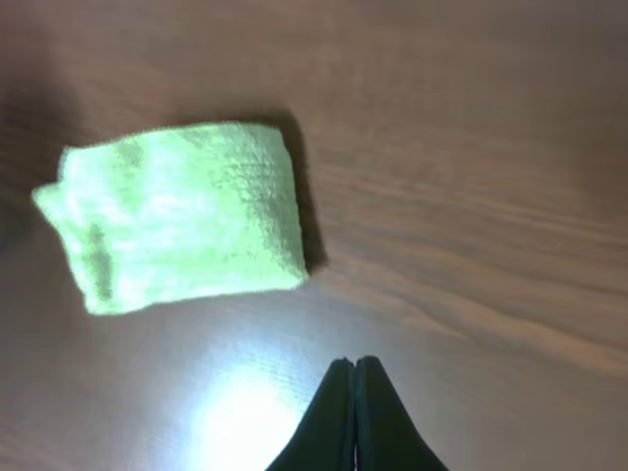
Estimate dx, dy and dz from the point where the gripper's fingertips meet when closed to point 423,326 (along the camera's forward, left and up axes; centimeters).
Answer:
(17.1, -6.2, -2.4)

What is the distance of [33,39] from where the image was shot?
0.369 metres

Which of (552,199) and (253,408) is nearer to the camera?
(552,199)

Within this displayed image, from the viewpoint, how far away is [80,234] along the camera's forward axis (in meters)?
0.287

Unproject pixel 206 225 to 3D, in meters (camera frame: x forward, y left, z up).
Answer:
(0.267, 0.065, 0.006)

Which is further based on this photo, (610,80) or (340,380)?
(610,80)

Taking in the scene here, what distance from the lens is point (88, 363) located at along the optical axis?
1.098 feet

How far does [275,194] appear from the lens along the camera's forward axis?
27.1 cm

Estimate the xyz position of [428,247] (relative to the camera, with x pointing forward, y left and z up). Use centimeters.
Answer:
(26.8, -7.4, -0.8)

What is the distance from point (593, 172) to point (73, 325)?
0.381 meters

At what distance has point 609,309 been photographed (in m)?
0.236

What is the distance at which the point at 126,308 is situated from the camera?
30.8 centimetres

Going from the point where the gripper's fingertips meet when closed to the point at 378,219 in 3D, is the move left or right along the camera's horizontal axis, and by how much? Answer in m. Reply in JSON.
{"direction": "right", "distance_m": 0.035}

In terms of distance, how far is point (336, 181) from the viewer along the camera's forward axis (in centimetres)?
28.8

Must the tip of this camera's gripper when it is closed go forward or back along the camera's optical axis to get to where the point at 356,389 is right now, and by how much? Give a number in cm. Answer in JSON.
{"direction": "back", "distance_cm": 1.8}

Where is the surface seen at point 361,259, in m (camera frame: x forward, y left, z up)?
(0.280, -0.032, -0.016)

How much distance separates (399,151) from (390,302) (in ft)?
0.327

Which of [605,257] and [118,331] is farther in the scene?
[118,331]

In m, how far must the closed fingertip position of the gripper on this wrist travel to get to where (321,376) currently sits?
0.197

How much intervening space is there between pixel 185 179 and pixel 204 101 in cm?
8.8

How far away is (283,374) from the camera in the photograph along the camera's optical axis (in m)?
0.289

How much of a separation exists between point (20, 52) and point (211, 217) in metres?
0.253

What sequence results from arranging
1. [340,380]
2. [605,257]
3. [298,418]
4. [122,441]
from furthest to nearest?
[122,441]
[298,418]
[605,257]
[340,380]

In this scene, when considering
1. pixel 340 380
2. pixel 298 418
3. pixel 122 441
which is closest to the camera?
pixel 340 380

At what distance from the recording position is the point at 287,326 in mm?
291

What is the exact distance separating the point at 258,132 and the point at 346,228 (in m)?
0.083

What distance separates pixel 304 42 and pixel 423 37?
0.083 meters
